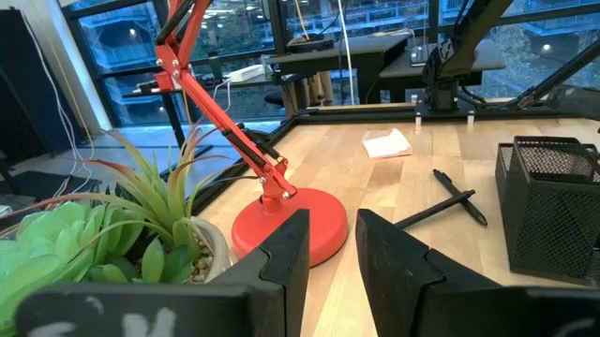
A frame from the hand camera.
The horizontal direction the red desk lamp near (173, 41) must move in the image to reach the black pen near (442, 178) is right.
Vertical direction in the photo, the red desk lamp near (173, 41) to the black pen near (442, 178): down.
